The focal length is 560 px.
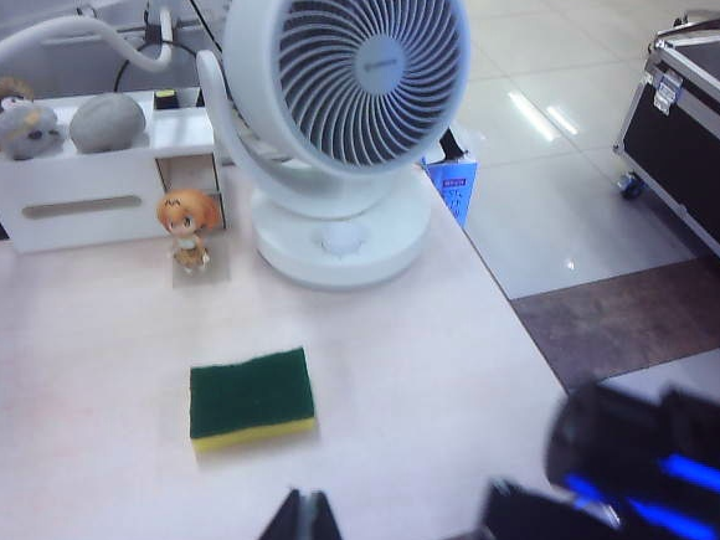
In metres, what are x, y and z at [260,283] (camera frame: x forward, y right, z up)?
(0.617, -0.109, -0.015)

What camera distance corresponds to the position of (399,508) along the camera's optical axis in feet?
1.478

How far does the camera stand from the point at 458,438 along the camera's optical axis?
0.494 metres

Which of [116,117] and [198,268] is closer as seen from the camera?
[116,117]

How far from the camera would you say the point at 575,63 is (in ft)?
8.698

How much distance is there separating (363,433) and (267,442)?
8.3 centimetres

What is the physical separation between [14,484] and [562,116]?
2320 mm

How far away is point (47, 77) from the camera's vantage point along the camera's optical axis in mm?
679

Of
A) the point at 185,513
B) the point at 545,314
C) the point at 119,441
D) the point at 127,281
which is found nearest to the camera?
the point at 185,513

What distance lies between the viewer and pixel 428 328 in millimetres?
579

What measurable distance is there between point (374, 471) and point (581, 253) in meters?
1.475

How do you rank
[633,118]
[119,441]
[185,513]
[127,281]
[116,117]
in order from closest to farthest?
1. [185,513]
2. [119,441]
3. [116,117]
4. [127,281]
5. [633,118]

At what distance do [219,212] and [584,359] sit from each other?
1185 mm

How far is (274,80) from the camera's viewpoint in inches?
16.84

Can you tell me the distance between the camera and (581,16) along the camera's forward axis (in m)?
3.031

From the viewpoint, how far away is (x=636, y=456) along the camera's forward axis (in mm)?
265

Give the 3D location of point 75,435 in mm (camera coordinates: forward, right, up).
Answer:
(489, -245, -142)

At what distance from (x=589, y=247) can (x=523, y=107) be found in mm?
847

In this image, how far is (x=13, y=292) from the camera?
0.600m

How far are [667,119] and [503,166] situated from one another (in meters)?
0.556

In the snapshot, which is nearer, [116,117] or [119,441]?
[119,441]

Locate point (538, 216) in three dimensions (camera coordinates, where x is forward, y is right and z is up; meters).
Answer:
(1.886, 0.596, 0.179)

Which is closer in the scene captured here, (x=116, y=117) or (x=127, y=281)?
(x=116, y=117)
